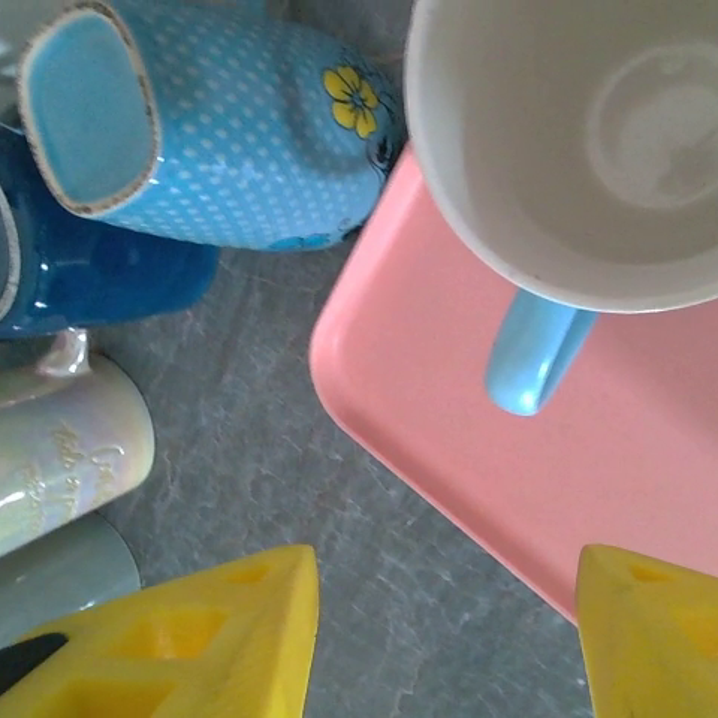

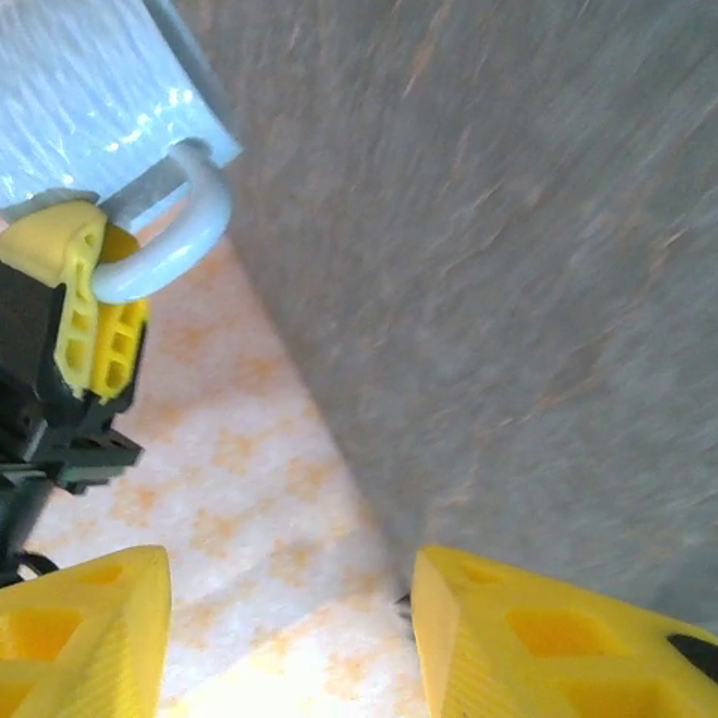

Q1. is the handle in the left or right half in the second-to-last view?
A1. Right

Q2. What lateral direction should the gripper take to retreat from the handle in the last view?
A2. Right

